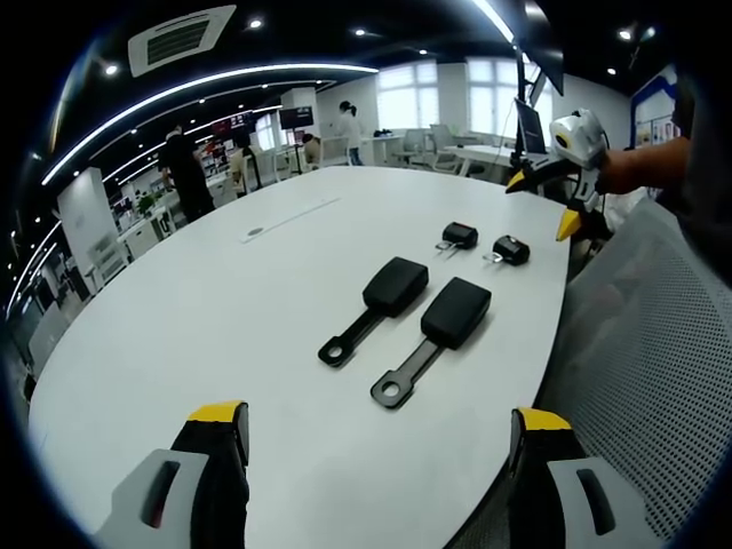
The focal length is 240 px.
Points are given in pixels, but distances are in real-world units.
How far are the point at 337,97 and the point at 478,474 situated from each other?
6.194 meters

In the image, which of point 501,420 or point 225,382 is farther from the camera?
point 225,382

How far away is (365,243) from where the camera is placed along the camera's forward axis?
15.82 inches

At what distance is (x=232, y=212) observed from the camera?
668 mm

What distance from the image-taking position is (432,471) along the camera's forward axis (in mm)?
142

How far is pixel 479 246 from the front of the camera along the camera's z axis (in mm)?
370

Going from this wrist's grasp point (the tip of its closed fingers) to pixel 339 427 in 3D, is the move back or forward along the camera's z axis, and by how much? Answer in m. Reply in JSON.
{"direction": "forward", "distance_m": 0.062}

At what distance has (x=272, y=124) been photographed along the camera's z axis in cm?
432.2

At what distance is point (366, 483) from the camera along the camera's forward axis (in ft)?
0.457

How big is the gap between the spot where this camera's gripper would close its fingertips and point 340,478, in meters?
0.092

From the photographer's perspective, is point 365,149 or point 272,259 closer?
point 272,259

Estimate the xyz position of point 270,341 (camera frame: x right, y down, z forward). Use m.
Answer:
(-0.120, 0.056, 0.253)

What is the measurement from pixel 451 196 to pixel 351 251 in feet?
1.135

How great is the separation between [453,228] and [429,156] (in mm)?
3278

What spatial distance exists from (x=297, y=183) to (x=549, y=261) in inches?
33.23

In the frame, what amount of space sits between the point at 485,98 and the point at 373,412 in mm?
4723

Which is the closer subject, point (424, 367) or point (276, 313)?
point (424, 367)

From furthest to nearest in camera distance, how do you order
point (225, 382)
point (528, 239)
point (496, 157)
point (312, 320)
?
point (496, 157)
point (528, 239)
point (312, 320)
point (225, 382)

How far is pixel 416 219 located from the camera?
463mm

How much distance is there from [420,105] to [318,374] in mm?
4976

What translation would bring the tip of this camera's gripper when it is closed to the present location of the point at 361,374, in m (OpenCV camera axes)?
(-0.017, 0.018, 0.101)

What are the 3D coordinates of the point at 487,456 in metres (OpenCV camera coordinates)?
(0.087, 0.128, 0.143)

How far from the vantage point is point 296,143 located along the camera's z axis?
236.7 cm

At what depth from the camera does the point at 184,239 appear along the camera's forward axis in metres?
0.565

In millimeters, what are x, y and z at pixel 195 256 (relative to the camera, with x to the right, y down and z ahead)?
(-429, -84, 453)

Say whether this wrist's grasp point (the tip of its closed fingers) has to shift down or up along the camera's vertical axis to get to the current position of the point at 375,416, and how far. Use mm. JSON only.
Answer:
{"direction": "down", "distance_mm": 45}

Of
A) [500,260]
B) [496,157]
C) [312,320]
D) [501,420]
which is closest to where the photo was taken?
[501,420]
